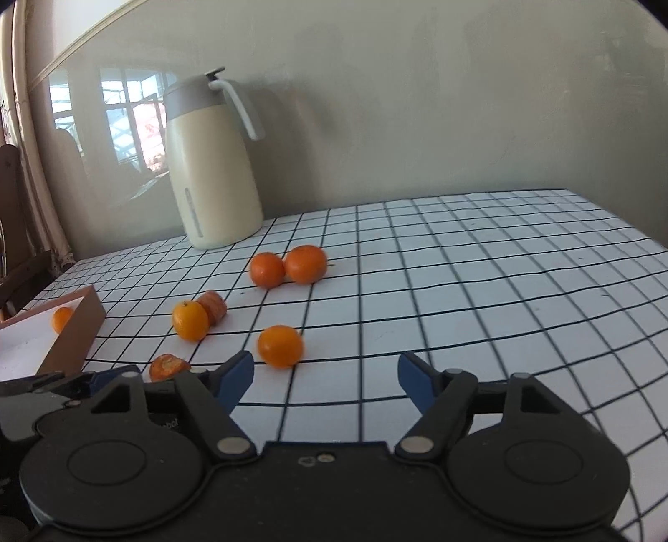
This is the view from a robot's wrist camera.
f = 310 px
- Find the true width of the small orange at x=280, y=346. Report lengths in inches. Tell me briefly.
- The true width of the small orange at x=280, y=346 is 1.3 in.
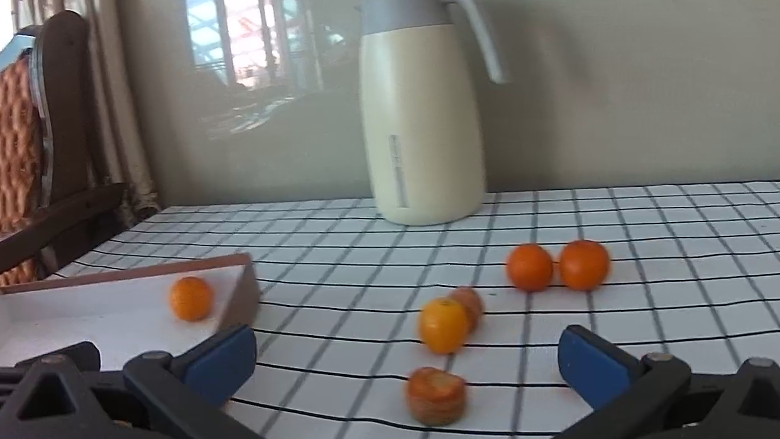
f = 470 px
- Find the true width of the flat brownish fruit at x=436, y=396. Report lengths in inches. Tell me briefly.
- The true width of the flat brownish fruit at x=436, y=396 is 1.3 in.
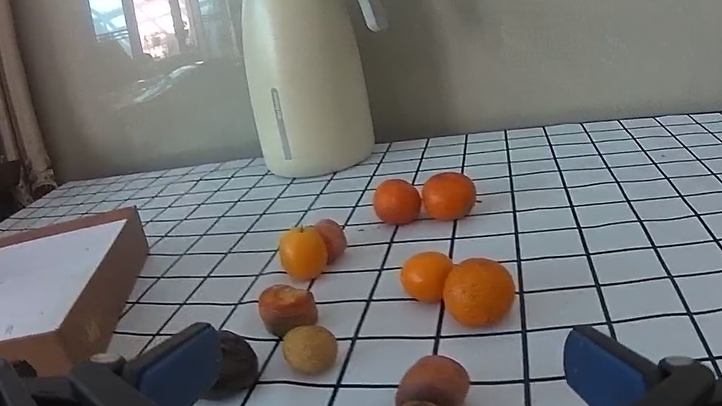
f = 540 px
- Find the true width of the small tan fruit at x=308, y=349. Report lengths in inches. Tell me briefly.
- The true width of the small tan fruit at x=308, y=349 is 1.2 in.
